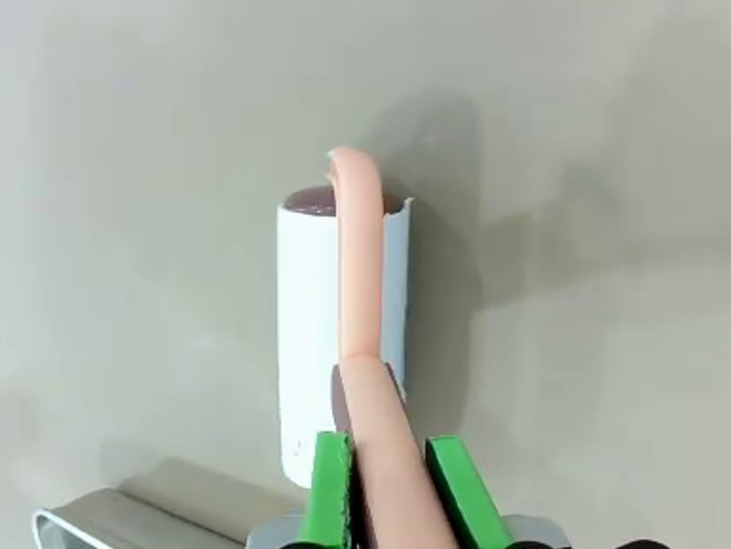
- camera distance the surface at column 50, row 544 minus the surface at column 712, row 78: 200 mm
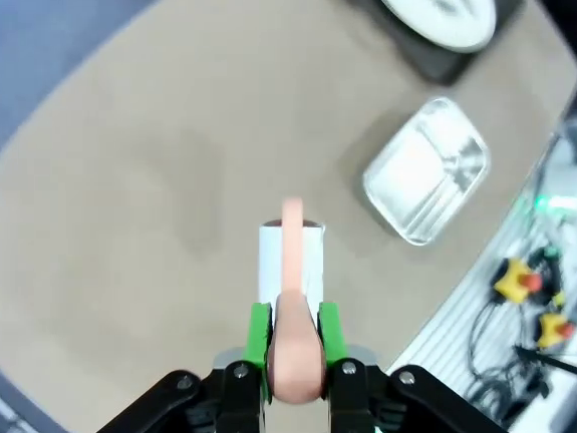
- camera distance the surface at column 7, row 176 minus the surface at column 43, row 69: -726 mm
